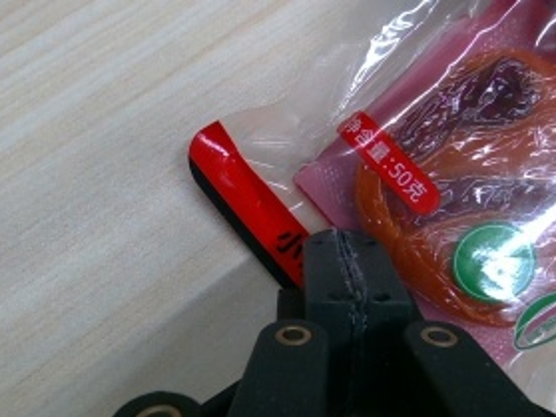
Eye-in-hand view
> Imagine wiping the image blank with a sideways stroke beginning at the left border. Does the snack packet at (517, 188) vanish ahead of the centre point?
(1) no
(2) yes
1
> To move the snack packet at (517, 188) closer to the middle of the picture, which way would it have to go, right or left?
(1) right
(2) left
2
> Which side of the small red tag at (387, 162) do I nudge, left or right, so it ends up closer to the middle of the image?
(1) left
(2) right
2
